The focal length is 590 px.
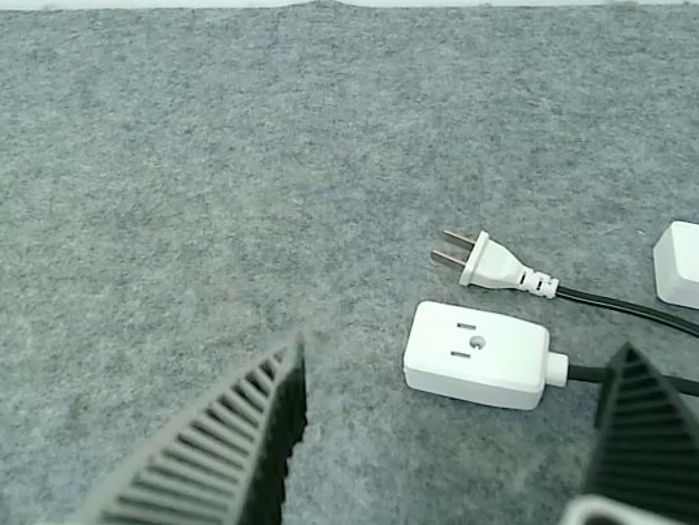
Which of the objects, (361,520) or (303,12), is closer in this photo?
(361,520)

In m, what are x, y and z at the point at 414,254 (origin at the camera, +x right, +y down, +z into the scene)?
(0.030, -0.004, 0.267)

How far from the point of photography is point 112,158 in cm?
31.8

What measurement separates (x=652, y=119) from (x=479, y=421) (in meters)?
0.200

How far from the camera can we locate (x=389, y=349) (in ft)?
0.786

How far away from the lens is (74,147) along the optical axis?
32.5 centimetres

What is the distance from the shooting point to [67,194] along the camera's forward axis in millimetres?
303

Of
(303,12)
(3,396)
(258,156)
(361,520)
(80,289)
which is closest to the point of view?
(361,520)

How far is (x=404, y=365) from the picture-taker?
0.725 feet

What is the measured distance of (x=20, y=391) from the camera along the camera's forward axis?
23.9cm

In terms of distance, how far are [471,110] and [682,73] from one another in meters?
0.125

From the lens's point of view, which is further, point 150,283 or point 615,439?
point 150,283

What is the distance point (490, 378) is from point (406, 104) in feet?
0.588

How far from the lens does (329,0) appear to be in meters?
0.399

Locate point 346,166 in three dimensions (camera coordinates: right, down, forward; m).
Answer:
(-0.001, -0.050, 0.305)

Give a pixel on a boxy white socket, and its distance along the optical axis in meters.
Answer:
[480, 354], 0.214 meters

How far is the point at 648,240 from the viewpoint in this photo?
0.264 m

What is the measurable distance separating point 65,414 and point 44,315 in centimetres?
5.1

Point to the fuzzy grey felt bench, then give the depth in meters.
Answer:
(147, 172), 0.310 meters
